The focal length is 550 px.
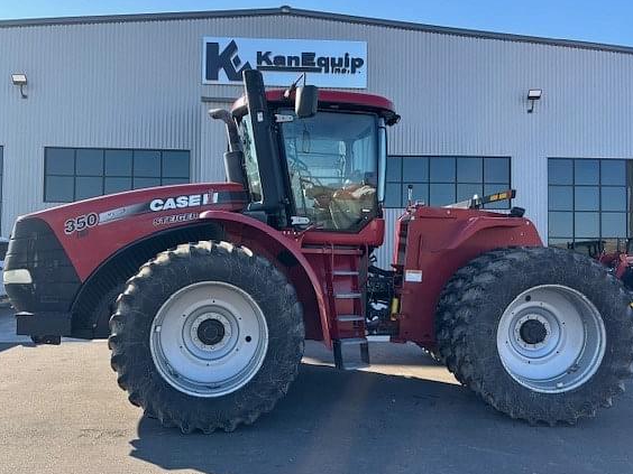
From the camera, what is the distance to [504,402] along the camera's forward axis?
4723 millimetres

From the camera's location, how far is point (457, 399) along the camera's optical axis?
5.51m

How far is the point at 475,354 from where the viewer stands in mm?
4739

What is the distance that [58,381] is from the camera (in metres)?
6.25

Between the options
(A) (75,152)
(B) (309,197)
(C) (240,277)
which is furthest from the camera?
(A) (75,152)

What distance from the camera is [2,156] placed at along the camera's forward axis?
1893 centimetres

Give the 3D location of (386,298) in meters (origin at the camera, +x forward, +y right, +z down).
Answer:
(5.83, 0.74, 0.65)

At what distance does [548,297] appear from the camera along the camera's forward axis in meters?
5.17

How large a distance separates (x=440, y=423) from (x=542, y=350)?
124cm

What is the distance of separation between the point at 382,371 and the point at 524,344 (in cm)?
212

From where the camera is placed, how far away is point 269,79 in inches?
725

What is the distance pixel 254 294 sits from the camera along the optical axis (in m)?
4.53

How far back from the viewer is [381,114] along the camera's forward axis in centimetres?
556

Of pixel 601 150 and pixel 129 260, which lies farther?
pixel 601 150

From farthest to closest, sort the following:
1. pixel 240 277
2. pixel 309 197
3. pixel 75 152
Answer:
pixel 75 152, pixel 309 197, pixel 240 277

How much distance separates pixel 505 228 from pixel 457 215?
0.48 meters

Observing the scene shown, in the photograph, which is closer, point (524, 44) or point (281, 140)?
point (281, 140)

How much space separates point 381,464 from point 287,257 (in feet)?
6.50

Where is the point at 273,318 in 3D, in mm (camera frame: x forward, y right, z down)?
(4528, -356, 675)

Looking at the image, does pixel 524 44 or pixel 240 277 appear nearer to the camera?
pixel 240 277

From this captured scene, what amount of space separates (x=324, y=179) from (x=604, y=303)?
2797mm

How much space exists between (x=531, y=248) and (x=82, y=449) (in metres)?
4.19

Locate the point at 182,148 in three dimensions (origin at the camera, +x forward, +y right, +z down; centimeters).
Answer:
(1885, -457, -302)
